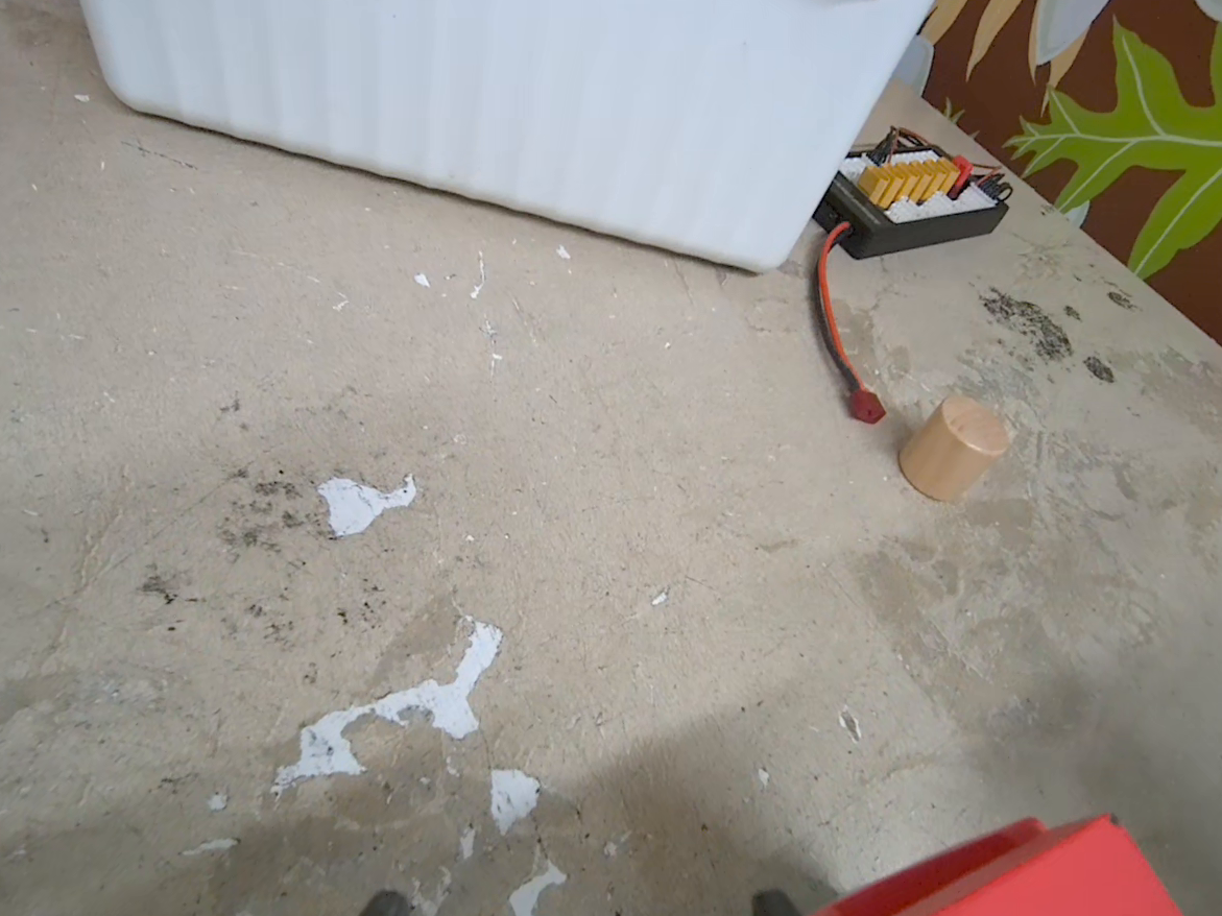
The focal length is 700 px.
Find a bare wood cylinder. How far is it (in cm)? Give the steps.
Location: (955, 446)
Opposite edges: (926, 421), (980, 476)
Size in pixels = √((980 - 926)² + (476 - 421)²) = 77 px
True size ≈ 2.9 cm
Depth = focal length · true size / size in pixels = 700 · 2.9 / 77 = 26.4 cm
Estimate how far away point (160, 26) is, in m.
0.267
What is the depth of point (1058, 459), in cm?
33.5
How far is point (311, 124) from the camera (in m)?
0.294
